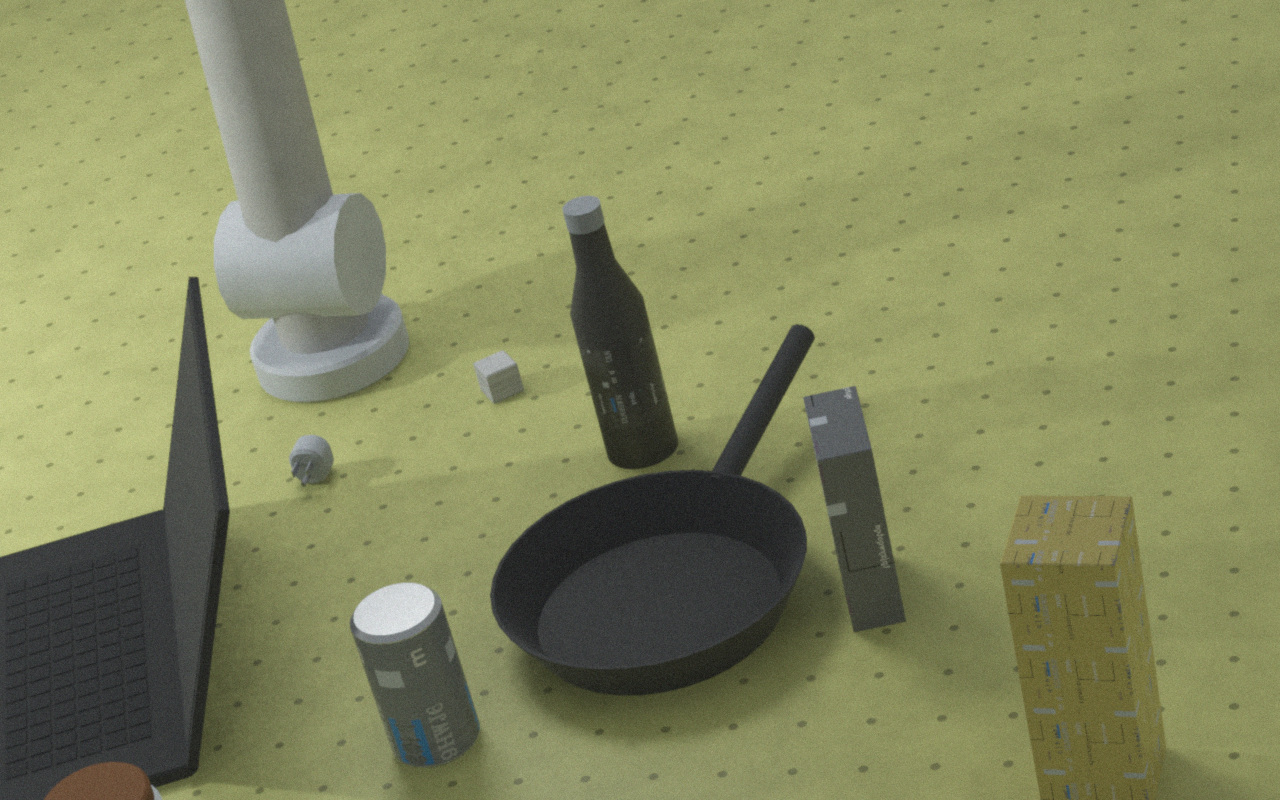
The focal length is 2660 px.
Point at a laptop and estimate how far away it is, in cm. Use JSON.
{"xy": [121, 617], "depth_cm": 211.7}
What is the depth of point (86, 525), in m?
2.266
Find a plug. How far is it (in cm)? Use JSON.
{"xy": [311, 459], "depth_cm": 222.7}
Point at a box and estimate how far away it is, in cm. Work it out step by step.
Pixel: (855, 508)
Endpoints: (830, 391), (880, 626)
Size in pixels = sqrt((880 - 830)**2 + (626 - 391)**2) = 240 px
Real size ~ 17.4 cm
Depth = focal length * real size / size in pixels = 2660 * 17.4 / 240 = 192.8 cm
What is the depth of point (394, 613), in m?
1.851
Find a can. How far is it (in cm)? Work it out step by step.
Pixel: (415, 675)
Endpoints: (386, 587), (445, 763)
Size in pixels = sqrt((445 - 386)**2 + (763 - 587)**2) = 186 px
Real size ~ 13.3 cm
Depth = focal length * real size / size in pixels = 2660 * 13.3 / 186 = 190.2 cm
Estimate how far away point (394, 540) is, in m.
2.149
